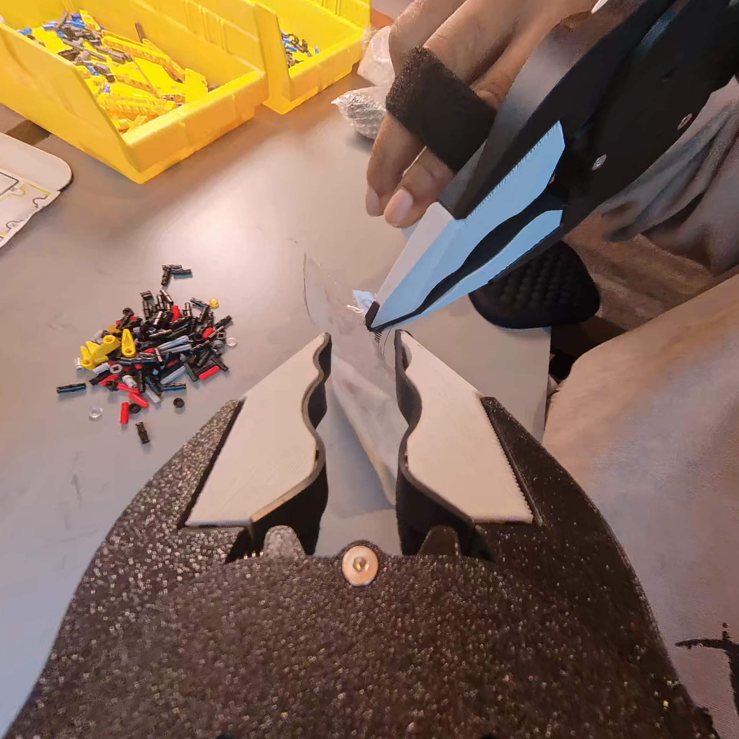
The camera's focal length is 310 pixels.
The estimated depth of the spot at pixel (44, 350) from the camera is 23.7 centimeters.
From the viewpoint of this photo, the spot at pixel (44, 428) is 21.6 centimeters away.
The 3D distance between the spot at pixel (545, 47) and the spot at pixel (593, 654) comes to 14.1 centimeters.
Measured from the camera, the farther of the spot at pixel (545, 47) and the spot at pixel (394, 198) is the spot at pixel (394, 198).
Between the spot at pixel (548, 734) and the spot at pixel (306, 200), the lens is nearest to the spot at pixel (548, 734).
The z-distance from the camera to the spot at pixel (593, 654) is 4.3 centimeters.
